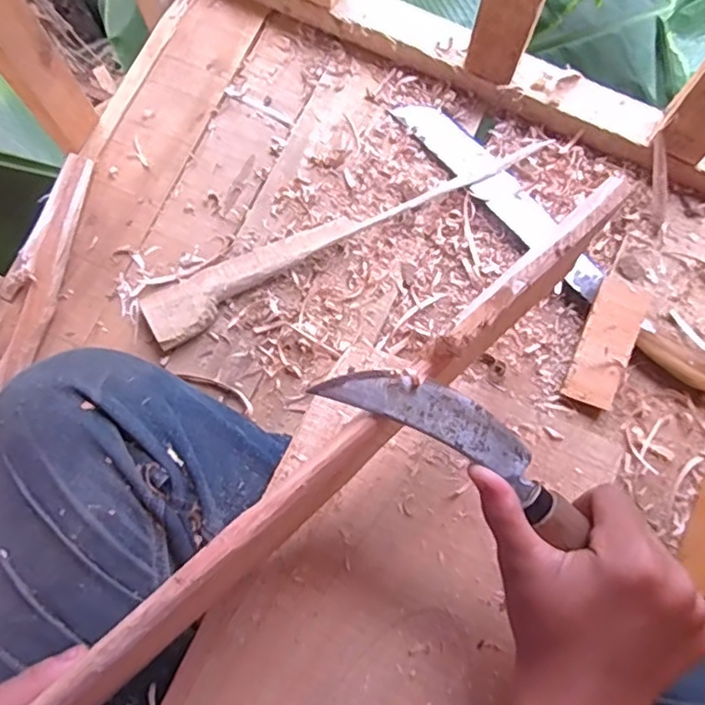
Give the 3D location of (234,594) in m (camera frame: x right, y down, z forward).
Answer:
(-0.072, 0.147, 0.377)

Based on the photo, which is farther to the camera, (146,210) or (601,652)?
(146,210)

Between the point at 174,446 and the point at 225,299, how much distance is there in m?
0.260

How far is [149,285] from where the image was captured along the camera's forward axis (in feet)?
2.075

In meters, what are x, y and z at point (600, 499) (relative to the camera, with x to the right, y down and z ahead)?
(0.119, 0.071, 0.299)

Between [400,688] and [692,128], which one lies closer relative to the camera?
[400,688]

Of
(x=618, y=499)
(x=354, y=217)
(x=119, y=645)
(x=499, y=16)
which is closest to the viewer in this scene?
(x=119, y=645)

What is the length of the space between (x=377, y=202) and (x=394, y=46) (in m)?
0.165

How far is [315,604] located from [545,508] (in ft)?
0.528

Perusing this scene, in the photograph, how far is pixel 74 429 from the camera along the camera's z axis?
14.29 inches

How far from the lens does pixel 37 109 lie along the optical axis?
58.7 centimetres

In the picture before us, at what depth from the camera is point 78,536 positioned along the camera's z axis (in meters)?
0.357

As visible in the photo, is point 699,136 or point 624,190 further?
point 699,136

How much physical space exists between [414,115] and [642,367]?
349 mm

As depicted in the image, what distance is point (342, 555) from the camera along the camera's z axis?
0.383 metres

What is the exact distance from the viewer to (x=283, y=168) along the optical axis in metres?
0.657

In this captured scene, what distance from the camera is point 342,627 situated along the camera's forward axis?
36.9 cm

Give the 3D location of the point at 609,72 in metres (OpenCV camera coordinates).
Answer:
(0.742, -0.809, 1.797)

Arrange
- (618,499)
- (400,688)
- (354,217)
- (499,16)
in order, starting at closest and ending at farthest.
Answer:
1. (618,499)
2. (400,688)
3. (499,16)
4. (354,217)

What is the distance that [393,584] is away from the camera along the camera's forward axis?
377mm

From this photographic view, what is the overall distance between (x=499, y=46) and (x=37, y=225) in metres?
0.487

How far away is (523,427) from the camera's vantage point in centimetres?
41.0

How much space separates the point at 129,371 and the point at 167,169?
335 millimetres
